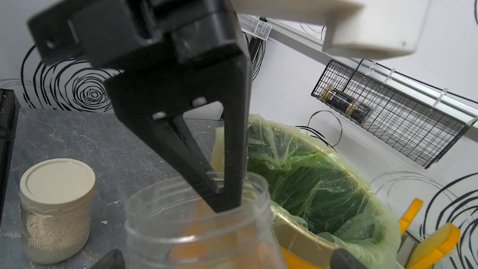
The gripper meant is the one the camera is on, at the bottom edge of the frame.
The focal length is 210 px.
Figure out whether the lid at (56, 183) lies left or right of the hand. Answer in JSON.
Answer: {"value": "left"}
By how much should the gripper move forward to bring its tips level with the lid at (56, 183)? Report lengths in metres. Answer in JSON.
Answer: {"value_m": 0.158}
